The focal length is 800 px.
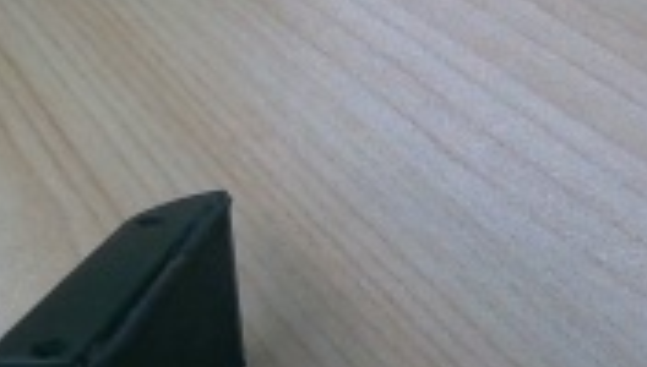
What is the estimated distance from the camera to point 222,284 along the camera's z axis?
89mm

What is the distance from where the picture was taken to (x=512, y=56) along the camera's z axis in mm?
127

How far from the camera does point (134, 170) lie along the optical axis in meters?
0.126

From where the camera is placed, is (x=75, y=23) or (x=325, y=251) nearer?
(x=325, y=251)

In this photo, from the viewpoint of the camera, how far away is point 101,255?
0.262 ft

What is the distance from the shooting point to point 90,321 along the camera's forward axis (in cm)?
6.8

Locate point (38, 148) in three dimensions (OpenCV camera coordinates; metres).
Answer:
(-0.042, -0.005, 0.131)

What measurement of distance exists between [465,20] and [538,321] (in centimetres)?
5.3

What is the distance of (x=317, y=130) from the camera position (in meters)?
0.125

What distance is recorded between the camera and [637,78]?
121 mm

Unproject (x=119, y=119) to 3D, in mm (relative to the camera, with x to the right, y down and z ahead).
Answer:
(-31, -10, 131)

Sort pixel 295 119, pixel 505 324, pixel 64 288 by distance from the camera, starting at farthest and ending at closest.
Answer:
1. pixel 295 119
2. pixel 505 324
3. pixel 64 288

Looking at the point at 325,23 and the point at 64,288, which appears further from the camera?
the point at 325,23

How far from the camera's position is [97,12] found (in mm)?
143

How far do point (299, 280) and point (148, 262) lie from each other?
0.039 meters

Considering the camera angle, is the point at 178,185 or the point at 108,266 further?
the point at 178,185

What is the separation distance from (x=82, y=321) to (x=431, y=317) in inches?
2.07

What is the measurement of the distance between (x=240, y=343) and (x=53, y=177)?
42mm

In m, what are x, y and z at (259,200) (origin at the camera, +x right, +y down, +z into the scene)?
(-0.009, 0.002, 0.121)

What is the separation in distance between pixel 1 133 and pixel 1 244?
0.063 ft

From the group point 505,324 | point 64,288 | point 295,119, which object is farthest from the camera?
point 295,119

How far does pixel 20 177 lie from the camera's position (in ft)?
0.421

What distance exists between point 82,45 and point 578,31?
0.082 meters
